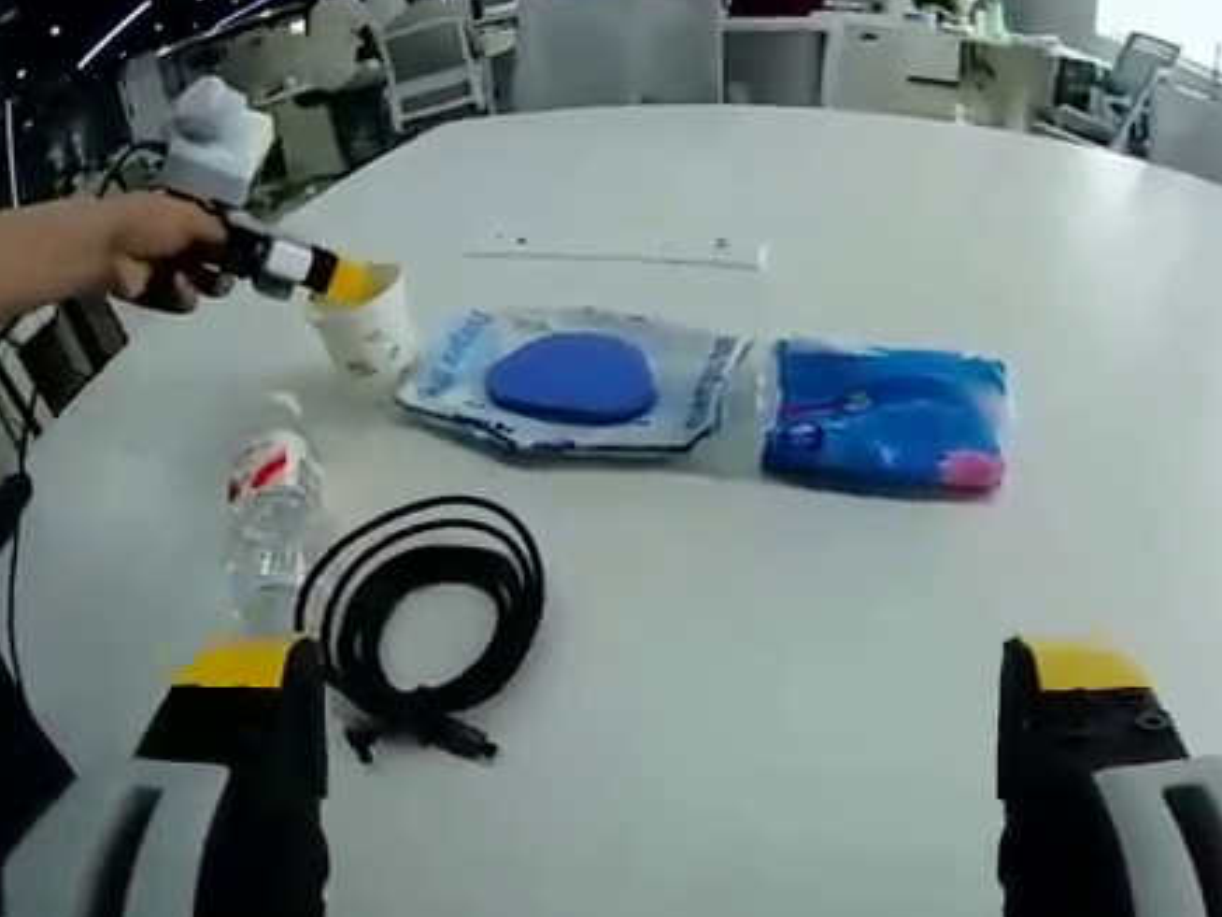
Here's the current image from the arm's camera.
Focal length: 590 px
[request] To stop the paper cup from being pushed sideways into the blue packet at [892, 422], which side of the paper cup should a stopper go on, left or right, as the camera sees it?
1) right
2) left
[reply] 1
[request] If one person said the paper cup is left of the blue packet at [892, 422] and another said the blue packet at [892, 422] is left of the paper cup, which claim would be right, the second claim or the first claim?
1) the first claim
2) the second claim
[reply] 1
